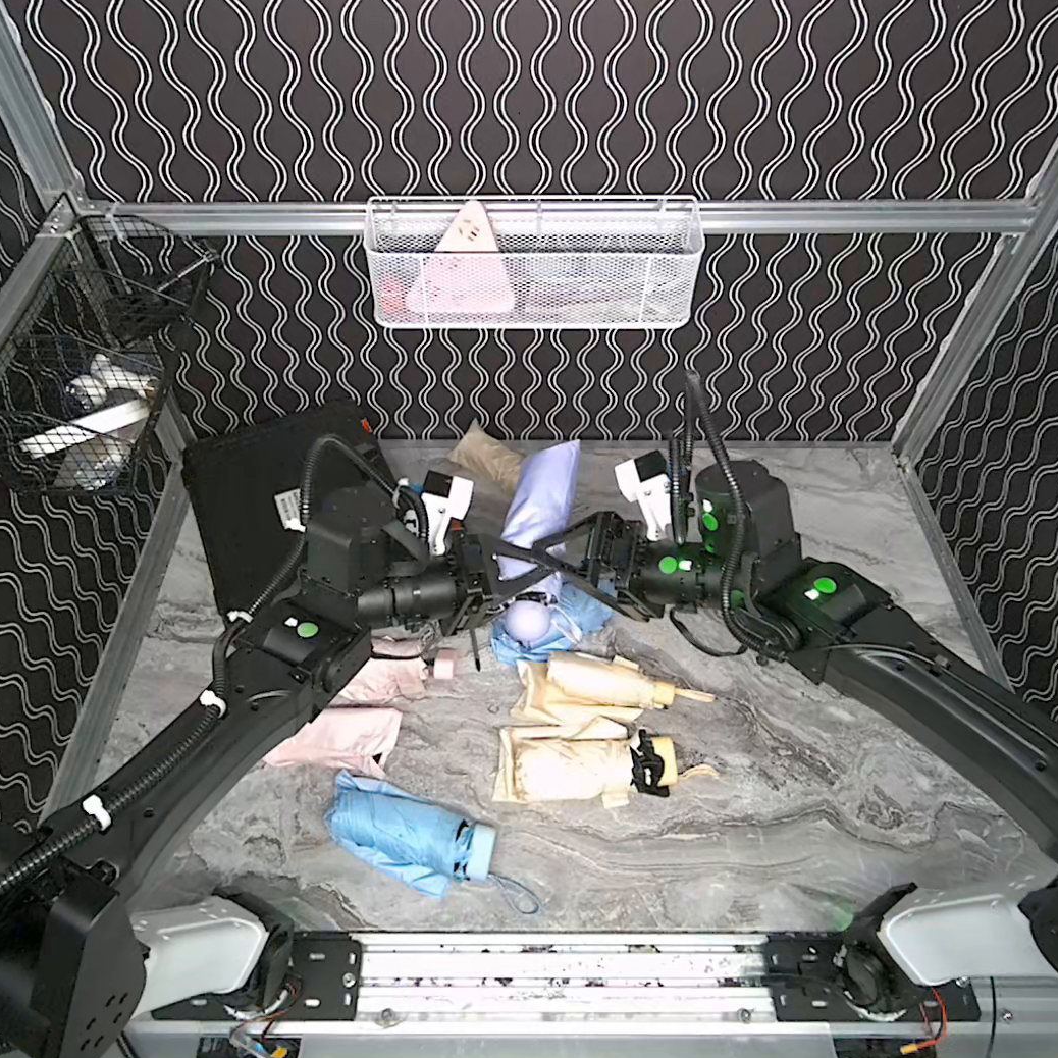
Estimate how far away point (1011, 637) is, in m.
1.019
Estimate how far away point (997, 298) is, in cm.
102.9
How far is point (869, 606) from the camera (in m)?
0.555
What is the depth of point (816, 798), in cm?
87.8
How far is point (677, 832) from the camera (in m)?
0.856
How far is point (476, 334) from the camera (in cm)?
112.9
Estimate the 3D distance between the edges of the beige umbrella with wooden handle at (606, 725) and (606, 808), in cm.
9.3
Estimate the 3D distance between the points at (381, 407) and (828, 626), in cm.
85.6
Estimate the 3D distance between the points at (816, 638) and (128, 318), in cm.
86.8
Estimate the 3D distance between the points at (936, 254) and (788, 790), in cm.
72.3
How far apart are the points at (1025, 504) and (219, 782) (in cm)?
100.4
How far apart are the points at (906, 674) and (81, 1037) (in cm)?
53.9
